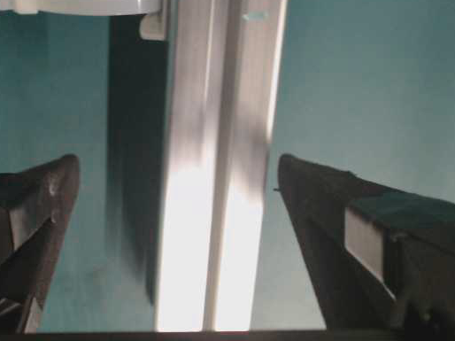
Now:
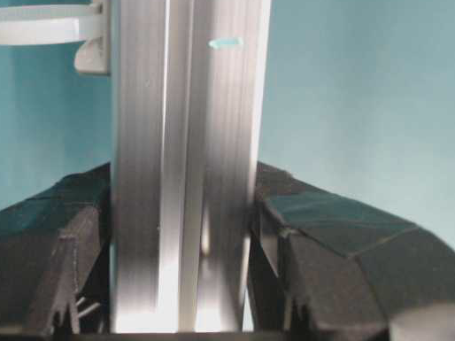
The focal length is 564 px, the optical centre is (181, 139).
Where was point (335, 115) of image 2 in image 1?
[408, 107]
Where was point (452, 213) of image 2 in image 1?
out of view
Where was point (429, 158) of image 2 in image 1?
out of view
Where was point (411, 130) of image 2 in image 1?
out of view
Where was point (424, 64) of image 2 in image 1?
out of view
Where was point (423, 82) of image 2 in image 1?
out of view
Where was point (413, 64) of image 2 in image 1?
out of view
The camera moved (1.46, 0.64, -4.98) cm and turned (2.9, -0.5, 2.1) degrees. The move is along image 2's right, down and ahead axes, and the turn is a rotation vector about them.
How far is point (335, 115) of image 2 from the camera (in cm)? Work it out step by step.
In image 1: (408, 107)
Lens distortion: small
With the camera's turn undone = (408, 107) rotated by (-2.9, 0.5, -2.1) degrees = (412, 127)
Parallax in x = 412 - 335 = 77 px
Pixels from centre = 412 - 181 = 231 px
Depth = (focal length * move right - pixels from centre * move ahead) / parallax = (564 * 1.46 - 231 * (-4.98)) / 77 = (823.44 - (-1150.38)) / 77 = 1973.82 / 77 = 25.6 cm
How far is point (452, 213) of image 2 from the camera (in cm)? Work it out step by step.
In image 1: out of view, so can't triangulate
Depth: about 26.8 cm
